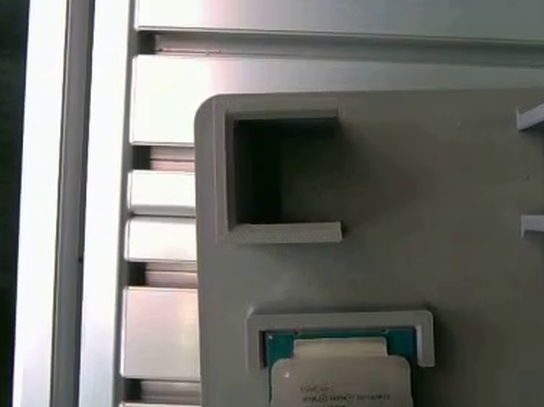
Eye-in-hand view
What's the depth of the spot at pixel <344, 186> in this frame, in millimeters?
About 187 mm from the camera.
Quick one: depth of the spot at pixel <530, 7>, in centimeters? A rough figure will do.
About 19 cm from the camera.
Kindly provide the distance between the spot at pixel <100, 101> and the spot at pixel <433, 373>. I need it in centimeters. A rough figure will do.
Around 15 cm, point to point.
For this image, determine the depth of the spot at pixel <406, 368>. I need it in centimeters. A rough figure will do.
Roughly 17 cm.
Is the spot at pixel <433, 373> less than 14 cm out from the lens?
no
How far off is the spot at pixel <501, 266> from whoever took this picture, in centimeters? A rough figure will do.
18 cm, roughly.
